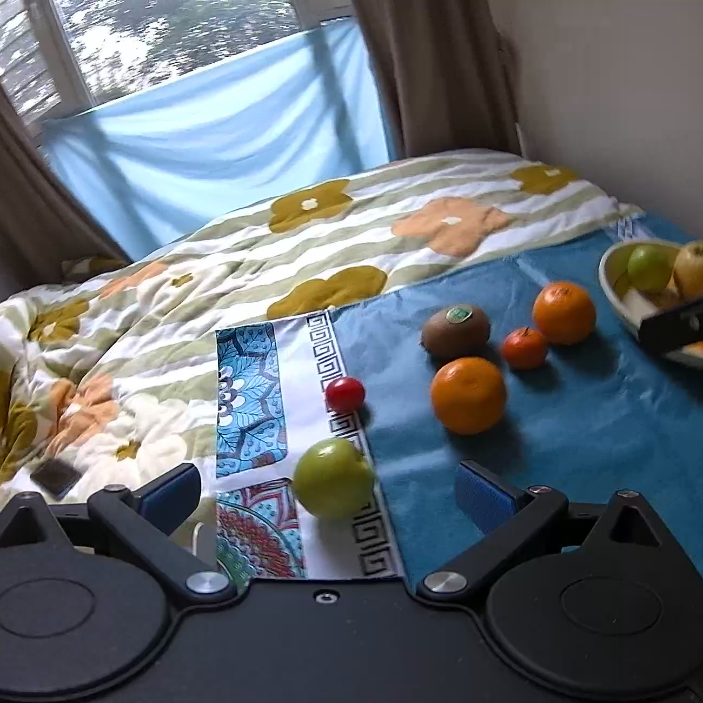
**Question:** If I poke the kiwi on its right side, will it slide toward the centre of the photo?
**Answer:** yes

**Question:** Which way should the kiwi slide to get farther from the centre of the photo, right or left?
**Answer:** right

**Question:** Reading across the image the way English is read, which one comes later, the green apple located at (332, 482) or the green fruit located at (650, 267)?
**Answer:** the green fruit

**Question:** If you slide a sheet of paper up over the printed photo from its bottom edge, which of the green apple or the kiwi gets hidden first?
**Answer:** the green apple

